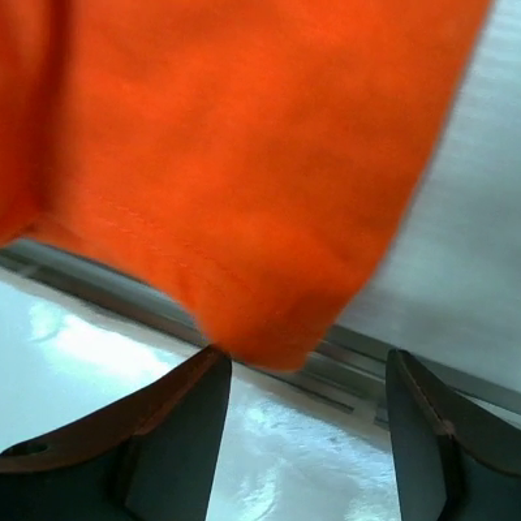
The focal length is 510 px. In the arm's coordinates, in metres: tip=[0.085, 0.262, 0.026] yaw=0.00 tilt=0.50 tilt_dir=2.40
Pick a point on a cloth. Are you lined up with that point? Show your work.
Cloth: at (237, 143)
Spot straight below the gripper: (318, 348)
Gap right in the picture ~ -0.023 m
Gap up in the picture ~ 0.059 m
Picture right, in the arm's axes = (cos(yaw), sin(yaw)) = (cos(0.00), sin(0.00)) = (1.000, 0.000)
Picture up, in the arm's axes = (-sin(yaw), cos(yaw)) = (0.000, 1.000)
Move = gap right * picture right + gap up * picture up = -0.023 * (1.000, 0.000) + 0.059 * (0.000, 1.000) = (-0.023, 0.059) m
New position = tip + move = (0.085, 0.262) + (-0.023, 0.059) = (0.062, 0.321) m
Length of the move = sqrt((-0.023)**2 + 0.059**2) = 0.063 m
Lined up (within 0.02 m)? 0.063 >= 0.02, so no
